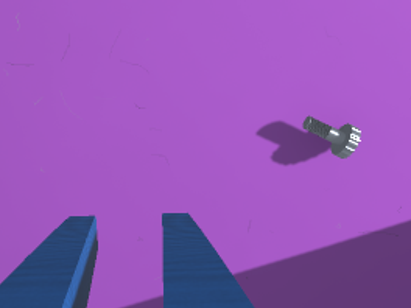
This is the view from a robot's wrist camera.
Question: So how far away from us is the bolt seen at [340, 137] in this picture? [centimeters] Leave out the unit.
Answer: 25.7

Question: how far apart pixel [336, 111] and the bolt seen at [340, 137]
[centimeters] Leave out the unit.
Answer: 1.8

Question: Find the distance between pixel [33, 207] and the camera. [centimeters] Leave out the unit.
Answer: 27.3

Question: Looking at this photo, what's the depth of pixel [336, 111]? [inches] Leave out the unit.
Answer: 10.5

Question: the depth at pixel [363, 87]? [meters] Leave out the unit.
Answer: 0.262

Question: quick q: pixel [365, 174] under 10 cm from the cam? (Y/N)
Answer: N.

